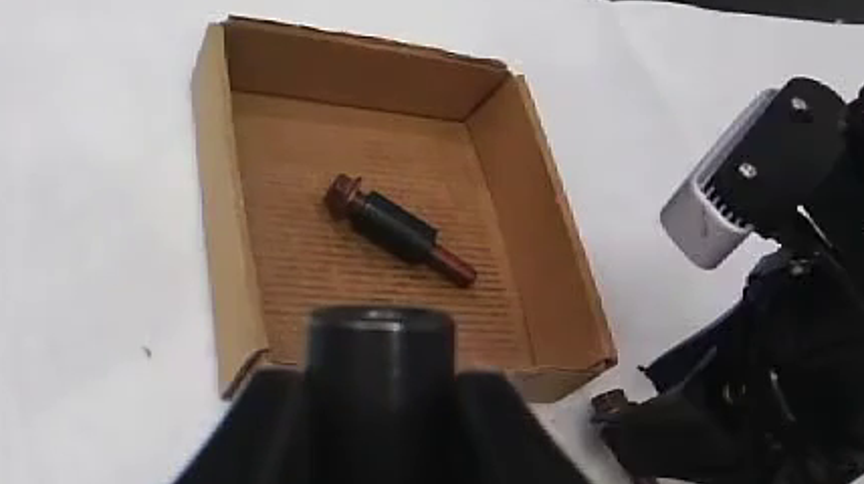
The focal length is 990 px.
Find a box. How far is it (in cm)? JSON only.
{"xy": [223, 222], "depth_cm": 37.5}
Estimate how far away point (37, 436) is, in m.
0.33
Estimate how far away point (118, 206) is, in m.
0.39
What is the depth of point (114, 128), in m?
0.41
